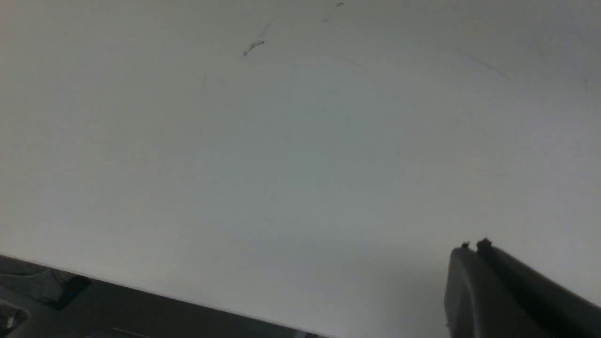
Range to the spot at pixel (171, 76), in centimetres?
30.1 centimetres

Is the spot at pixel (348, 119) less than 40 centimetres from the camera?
yes

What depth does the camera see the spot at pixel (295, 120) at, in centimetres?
28.6 centimetres

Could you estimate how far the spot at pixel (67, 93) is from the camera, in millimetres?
315 millimetres

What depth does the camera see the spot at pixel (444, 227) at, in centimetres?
26.9 centimetres

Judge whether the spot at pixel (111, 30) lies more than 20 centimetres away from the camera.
yes

